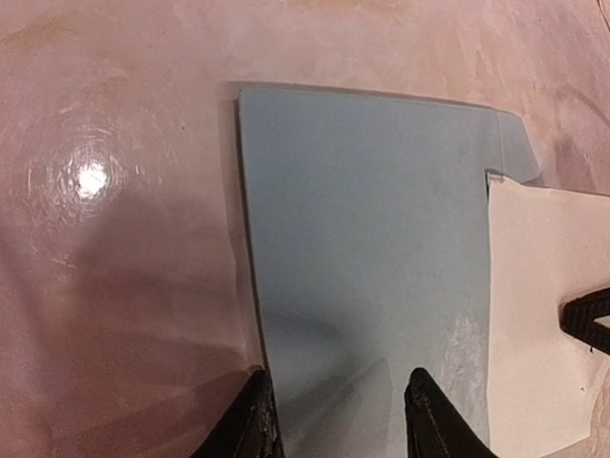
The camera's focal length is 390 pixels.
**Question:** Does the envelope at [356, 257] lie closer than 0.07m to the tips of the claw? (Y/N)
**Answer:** Y

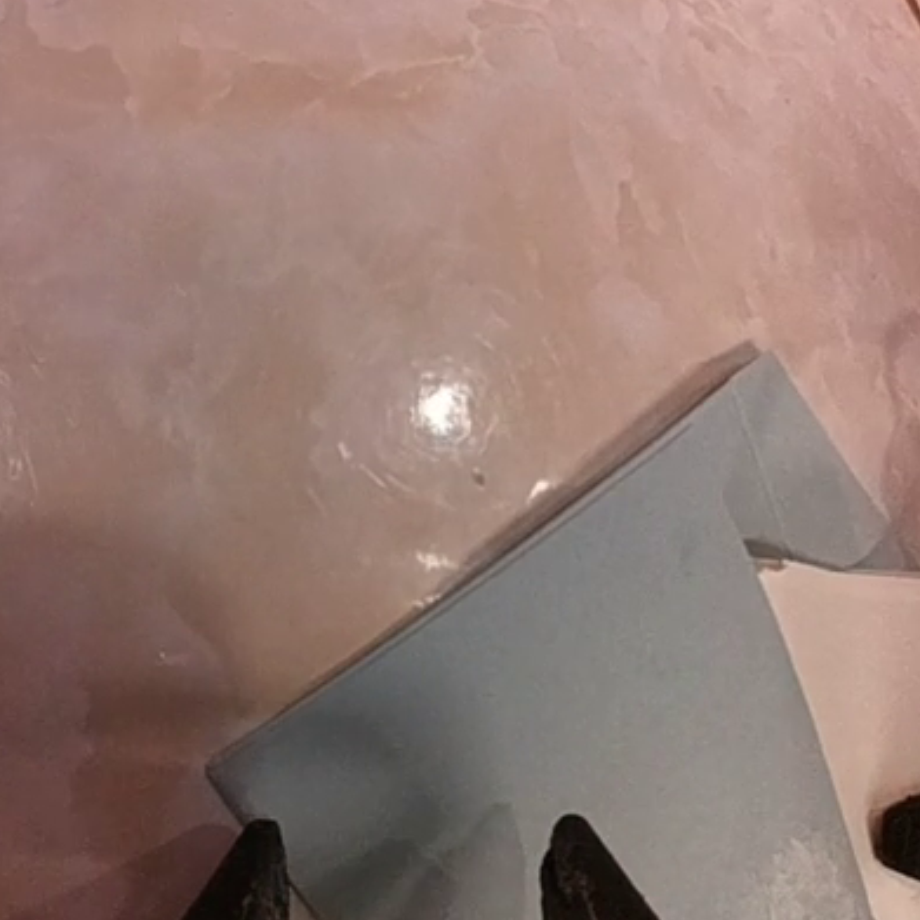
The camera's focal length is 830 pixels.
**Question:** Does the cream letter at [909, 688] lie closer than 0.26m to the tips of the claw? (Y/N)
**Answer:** Y

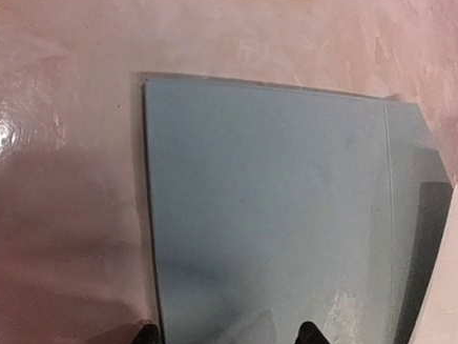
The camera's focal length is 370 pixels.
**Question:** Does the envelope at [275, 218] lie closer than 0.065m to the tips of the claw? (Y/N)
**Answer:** Y

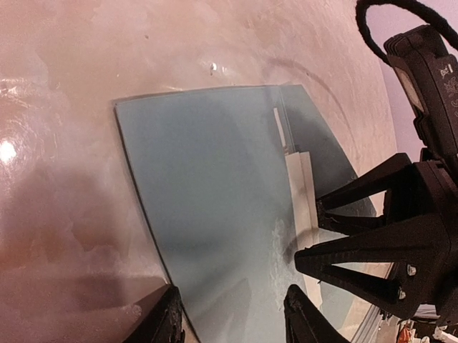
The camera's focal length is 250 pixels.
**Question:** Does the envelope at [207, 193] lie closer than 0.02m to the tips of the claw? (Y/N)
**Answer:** N

